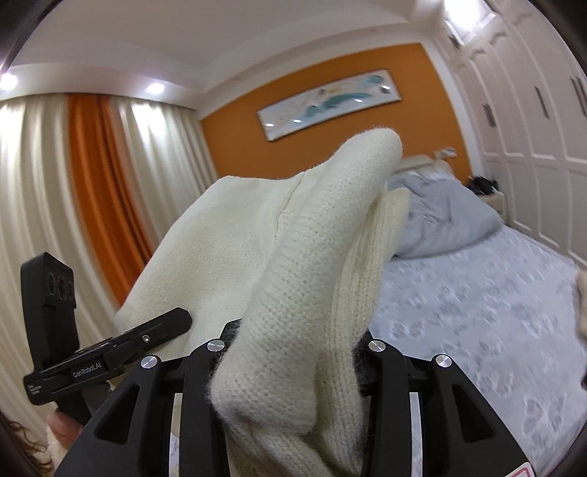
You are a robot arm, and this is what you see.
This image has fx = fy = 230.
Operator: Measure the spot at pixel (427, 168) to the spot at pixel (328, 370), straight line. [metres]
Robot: Just about 2.15 m.
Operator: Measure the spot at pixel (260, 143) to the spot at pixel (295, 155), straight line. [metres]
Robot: Just about 0.40 m.
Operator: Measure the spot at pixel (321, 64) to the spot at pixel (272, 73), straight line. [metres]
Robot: Just about 0.53 m.
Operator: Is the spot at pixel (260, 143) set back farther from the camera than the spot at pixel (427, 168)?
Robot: Yes.
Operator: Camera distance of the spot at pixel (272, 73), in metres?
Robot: Around 1.90 m.
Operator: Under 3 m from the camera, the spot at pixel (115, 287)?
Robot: Yes.
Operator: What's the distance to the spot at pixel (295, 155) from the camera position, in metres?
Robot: 2.15 m or so.
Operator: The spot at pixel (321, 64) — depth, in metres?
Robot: Its depth is about 1.78 m.
